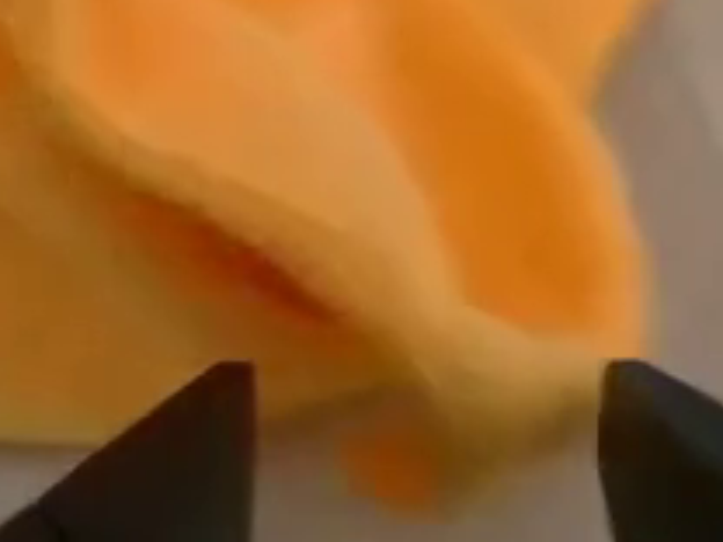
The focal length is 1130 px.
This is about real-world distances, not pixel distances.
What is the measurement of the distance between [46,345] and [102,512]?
6.8 cm

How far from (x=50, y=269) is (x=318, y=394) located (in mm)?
36

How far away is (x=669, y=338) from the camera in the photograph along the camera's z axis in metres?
0.153

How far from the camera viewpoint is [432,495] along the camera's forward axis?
0.470 ft

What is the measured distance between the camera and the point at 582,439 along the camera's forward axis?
144mm

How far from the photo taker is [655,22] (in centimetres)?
17.3

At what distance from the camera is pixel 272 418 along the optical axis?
0.467 ft

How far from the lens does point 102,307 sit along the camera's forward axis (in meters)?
0.136

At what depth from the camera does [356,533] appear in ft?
0.464

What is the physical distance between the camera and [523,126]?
0.139m

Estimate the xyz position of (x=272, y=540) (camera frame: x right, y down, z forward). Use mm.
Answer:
(-11, 33, 141)

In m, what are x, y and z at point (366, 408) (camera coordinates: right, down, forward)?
(0.001, 0.017, 0.143)

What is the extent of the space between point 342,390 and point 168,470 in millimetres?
59

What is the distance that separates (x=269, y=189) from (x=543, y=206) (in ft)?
0.123

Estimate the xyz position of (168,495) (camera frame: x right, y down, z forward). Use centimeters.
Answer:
(-1.3, 1.5, 7.7)

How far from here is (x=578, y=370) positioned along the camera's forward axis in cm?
13.2
